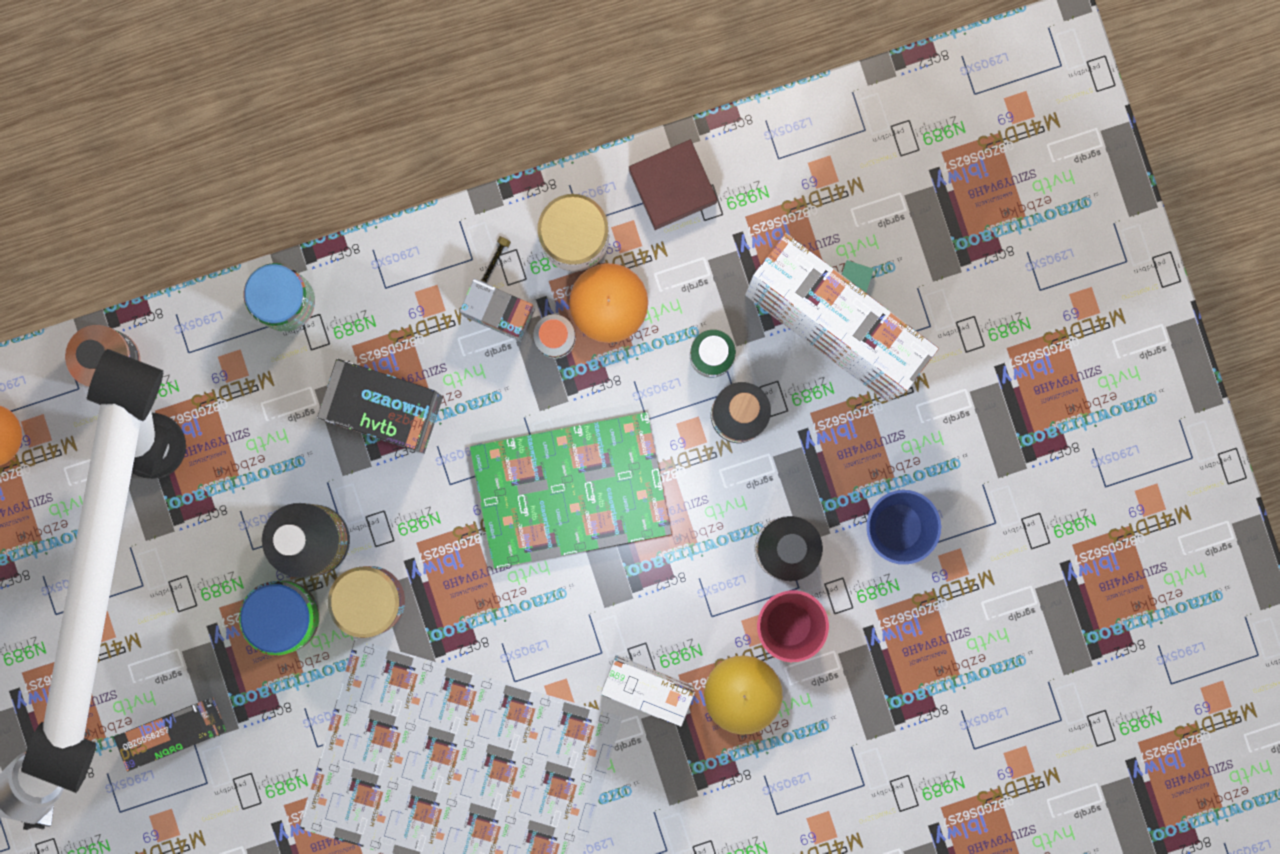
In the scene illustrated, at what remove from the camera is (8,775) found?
3834 millimetres

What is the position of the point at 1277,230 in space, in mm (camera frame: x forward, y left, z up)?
(4728, -787, 243)

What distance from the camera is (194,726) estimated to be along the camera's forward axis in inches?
153.27

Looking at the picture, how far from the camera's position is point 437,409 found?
4.051m

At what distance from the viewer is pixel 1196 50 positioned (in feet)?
15.533

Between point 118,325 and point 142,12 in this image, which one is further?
point 142,12

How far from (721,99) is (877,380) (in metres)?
0.910

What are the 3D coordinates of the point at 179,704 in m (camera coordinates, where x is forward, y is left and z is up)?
(4.073, 0.490, -0.295)

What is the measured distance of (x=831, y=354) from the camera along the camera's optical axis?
401.1cm

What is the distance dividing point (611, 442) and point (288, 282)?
0.386 m

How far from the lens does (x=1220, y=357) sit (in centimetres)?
472.3

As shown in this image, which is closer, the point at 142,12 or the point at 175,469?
the point at 175,469

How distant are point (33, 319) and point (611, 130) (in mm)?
751

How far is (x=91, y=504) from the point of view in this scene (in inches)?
146.32

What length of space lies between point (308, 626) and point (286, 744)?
163mm

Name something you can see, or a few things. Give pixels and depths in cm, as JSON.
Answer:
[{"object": "bottle", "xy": [712, 353], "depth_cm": 397.5}, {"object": "can", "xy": [366, 601], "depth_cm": 396.6}]

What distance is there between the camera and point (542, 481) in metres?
4.056
